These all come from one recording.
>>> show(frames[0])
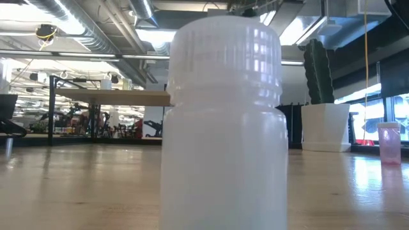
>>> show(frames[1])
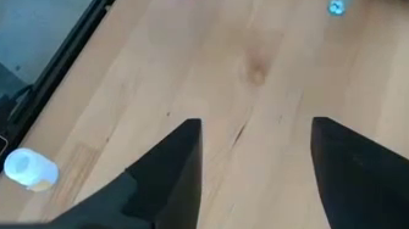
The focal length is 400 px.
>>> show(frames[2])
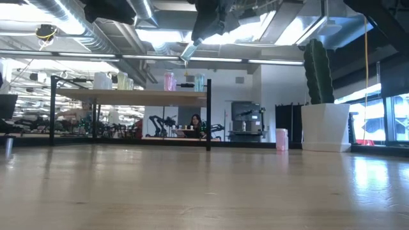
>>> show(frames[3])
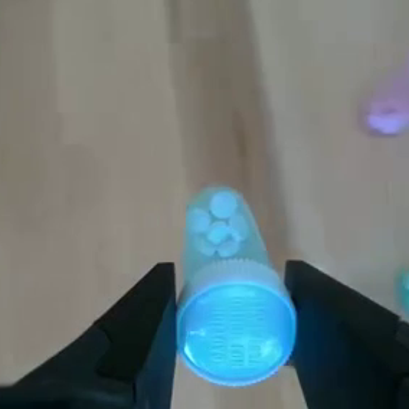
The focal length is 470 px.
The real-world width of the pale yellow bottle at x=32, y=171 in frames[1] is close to 1.4 in.
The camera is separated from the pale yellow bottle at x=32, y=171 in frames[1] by 15.8 in.
